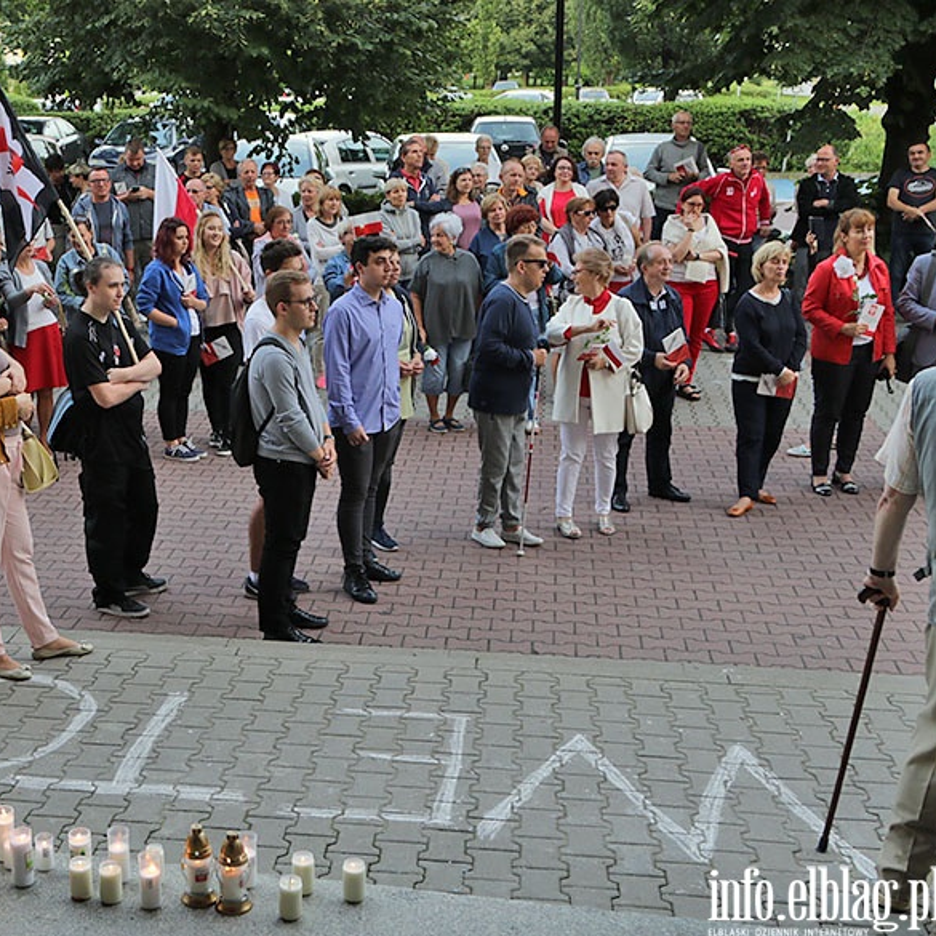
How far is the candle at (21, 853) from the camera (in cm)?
499.2
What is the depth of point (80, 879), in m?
4.895
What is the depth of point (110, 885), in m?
4.871
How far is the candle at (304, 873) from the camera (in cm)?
486.1
